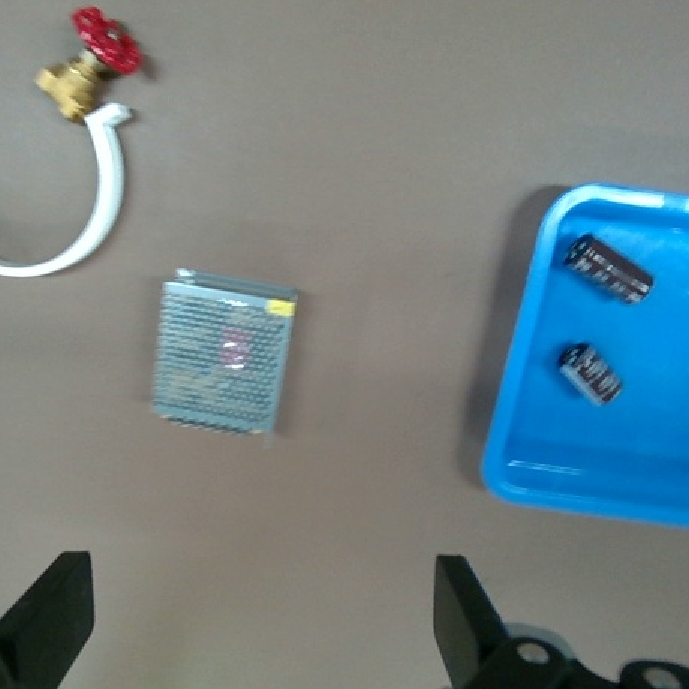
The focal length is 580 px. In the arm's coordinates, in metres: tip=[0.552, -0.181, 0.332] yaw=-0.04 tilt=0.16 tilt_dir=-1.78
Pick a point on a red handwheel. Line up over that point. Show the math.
Red handwheel: at (104, 36)
Where the gripper would land: (298, 342)
Error right in the image: about -0.127 m
Error up in the image: about 0.228 m
Image right, in the arm's axes = (cos(yaw), sin(yaw)) = (cos(-0.04), sin(-0.04)) = (0.999, -0.040)
Image up, in the arm's axes = (-sin(yaw), cos(yaw)) = (0.040, 0.999)
Move = error right * image right + error up * image up = -0.127 * (0.999, -0.040) + 0.228 * (0.040, 0.999) = (-0.118, 0.233) m
Goal = tip + move = (0.552, -0.181) + (-0.118, 0.233) = (0.434, 0.052) m
Distance to move = sqrt((-0.118)^2 + 0.233^2) = 0.261 m
Lined up to begin with (within 0.02 m)? 0.261 >= 0.02, so no
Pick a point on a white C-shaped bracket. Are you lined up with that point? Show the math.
White C-shaped bracket: at (110, 116)
Where the gripper would land: (298, 342)
Error right in the image: about -0.133 m
Error up in the image: about 0.179 m
Image right, in the arm's axes = (cos(yaw), sin(yaw)) = (cos(-0.04), sin(-0.04)) = (0.999, -0.040)
Image up, in the arm's axes = (-sin(yaw), cos(yaw)) = (0.040, 0.999)
Move = error right * image right + error up * image up = -0.133 * (0.999, -0.040) + 0.179 * (0.040, 0.999) = (-0.126, 0.184) m
Goal = tip + move = (0.552, -0.181) + (-0.126, 0.184) = (0.426, 0.003) m
Distance to move = sqrt((-0.126)^2 + 0.184^2) = 0.223 m
Lined up (within 0.02 m)? 0.223 >= 0.02, so no
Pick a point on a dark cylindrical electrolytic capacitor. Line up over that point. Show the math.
Dark cylindrical electrolytic capacitor: at (599, 262)
Where the gripper would land: (298, 342)
Error right in the image: about 0.232 m
Error up in the image: about 0.065 m
Image right, in the arm's axes = (cos(yaw), sin(yaw)) = (cos(-0.04), sin(-0.04)) = (0.999, -0.040)
Image up, in the arm's axes = (-sin(yaw), cos(yaw)) = (0.040, 0.999)
Move = error right * image right + error up * image up = 0.232 * (0.999, -0.040) + 0.065 * (0.040, 0.999) = (0.234, 0.056) m
Goal = tip + move = (0.552, -0.181) + (0.234, 0.056) = (0.786, -0.125) m
Distance to move = sqrt(0.234^2 + 0.056^2) = 0.241 m
Lined up to begin with (within 0.02 m)? 0.241 >= 0.02, so no
